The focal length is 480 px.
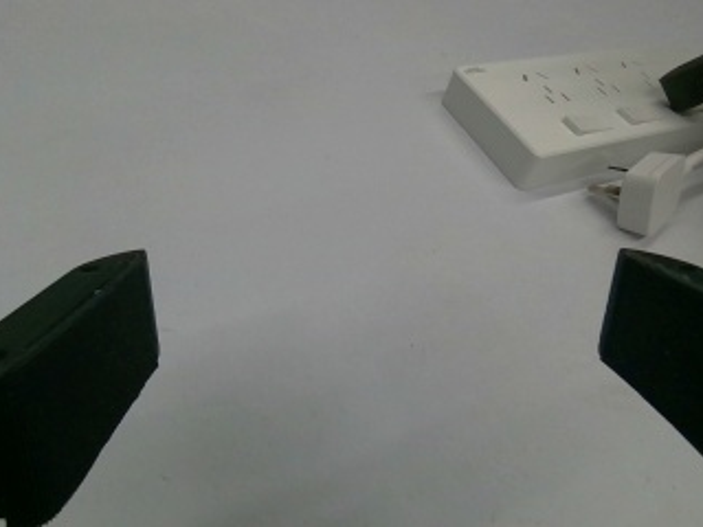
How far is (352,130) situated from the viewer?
0.277m

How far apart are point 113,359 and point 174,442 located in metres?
0.097

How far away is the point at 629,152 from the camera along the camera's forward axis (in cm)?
28.5

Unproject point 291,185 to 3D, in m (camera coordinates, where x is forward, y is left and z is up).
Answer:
(0.242, 0.031, 0.040)

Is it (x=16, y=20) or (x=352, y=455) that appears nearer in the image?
(x=352, y=455)

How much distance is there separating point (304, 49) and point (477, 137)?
0.133 meters

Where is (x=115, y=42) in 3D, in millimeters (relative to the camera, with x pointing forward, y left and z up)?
(294, 147, 137)

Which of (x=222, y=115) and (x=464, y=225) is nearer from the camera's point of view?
(x=464, y=225)

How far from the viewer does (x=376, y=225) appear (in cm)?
23.6

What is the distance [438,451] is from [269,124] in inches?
7.56

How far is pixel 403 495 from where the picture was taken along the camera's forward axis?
16.3cm

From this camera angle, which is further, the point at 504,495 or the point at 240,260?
the point at 240,260

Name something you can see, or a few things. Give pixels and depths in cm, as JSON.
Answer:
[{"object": "strip", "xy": [583, 108], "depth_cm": 28.6}]

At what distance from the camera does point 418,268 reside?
0.224m

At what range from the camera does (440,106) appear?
1.007ft

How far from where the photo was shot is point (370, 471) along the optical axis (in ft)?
0.542

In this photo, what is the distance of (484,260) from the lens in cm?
23.4

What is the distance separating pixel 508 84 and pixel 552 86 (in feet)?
0.100
